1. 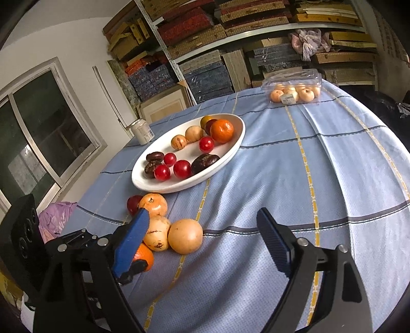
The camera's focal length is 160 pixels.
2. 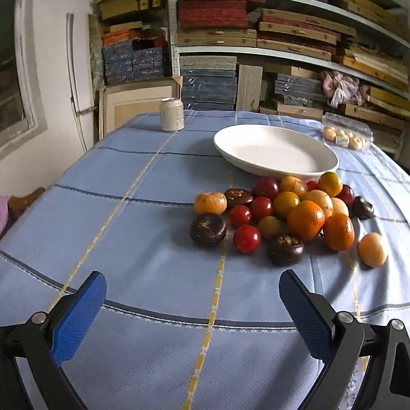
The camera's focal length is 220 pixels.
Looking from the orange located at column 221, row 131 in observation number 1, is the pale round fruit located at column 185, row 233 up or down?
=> Down.
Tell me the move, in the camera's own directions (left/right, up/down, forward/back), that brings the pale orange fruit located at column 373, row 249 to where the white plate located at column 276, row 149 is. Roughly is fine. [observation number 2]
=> Left 1 inch / up 7 inches / forward 10 inches.
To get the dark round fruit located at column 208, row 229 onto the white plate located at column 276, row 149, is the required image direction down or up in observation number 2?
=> Up.
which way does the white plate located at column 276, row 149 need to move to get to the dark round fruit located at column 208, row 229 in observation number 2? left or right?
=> Left.
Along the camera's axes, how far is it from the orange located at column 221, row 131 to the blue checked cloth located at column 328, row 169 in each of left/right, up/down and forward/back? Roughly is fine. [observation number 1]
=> Right 5 inches / down 3 inches / back 5 inches.
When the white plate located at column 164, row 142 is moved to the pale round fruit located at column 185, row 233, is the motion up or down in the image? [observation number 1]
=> Down.
